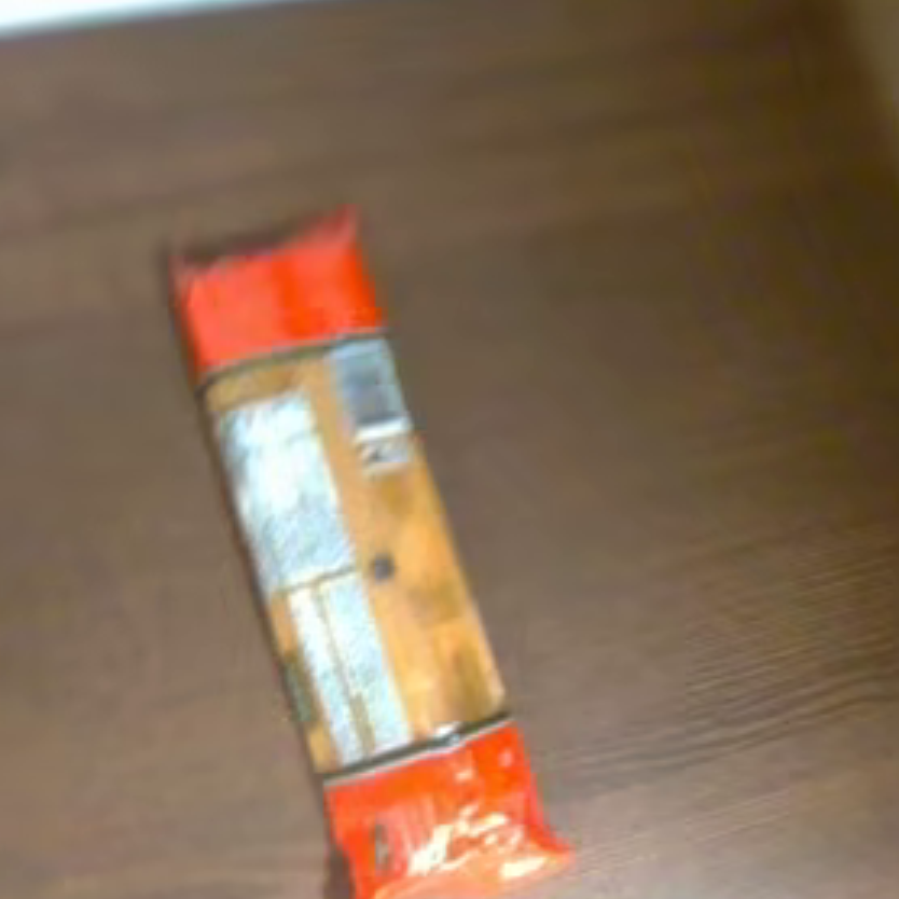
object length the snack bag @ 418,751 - 28.8 cm
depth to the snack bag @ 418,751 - 43.1 cm
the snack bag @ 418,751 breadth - 8.7 cm
